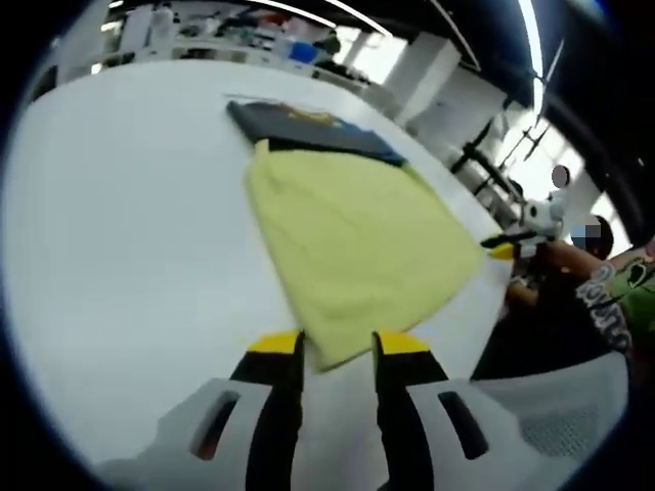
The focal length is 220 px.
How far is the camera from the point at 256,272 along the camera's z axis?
137 millimetres

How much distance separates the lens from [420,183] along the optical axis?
0.396m

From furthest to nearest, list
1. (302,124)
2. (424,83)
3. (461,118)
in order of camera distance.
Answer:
1. (461,118)
2. (424,83)
3. (302,124)

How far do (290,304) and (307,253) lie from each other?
0.152ft

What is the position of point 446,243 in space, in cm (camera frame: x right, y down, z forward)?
(16.1, 0.6, 29.0)

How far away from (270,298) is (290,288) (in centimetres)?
1.5

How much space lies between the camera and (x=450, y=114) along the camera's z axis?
11.973 ft

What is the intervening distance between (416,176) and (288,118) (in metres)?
0.266

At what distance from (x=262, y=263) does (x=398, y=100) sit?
4.522 metres

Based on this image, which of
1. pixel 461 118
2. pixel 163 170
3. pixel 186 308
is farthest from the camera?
pixel 461 118

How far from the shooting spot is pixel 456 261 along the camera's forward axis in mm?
273

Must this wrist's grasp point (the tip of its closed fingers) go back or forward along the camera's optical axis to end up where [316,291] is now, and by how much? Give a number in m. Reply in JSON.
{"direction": "forward", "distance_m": 0.024}

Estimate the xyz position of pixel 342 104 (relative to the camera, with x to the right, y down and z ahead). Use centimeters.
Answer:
(1.9, -45.3, 63.0)

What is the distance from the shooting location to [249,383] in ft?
0.200

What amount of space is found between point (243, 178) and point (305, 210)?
69 mm

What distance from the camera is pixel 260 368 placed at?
0.236 feet

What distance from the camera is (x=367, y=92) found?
2.148 meters

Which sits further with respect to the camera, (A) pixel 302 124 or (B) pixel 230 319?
(A) pixel 302 124

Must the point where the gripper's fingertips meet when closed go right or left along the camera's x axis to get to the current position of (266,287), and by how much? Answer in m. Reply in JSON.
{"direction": "left", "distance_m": 0.043}

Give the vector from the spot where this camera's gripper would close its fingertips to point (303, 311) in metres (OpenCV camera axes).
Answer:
(-0.019, -0.004, 0.010)

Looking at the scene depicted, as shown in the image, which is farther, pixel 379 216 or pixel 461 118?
pixel 461 118

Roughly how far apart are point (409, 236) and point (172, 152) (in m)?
0.287

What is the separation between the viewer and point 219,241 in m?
0.137

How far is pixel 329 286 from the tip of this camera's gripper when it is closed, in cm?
3.5

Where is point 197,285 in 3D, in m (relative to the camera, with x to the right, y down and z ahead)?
(-0.085, 0.028, 0.110)

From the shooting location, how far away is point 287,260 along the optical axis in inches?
6.07

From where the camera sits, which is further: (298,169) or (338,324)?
(298,169)
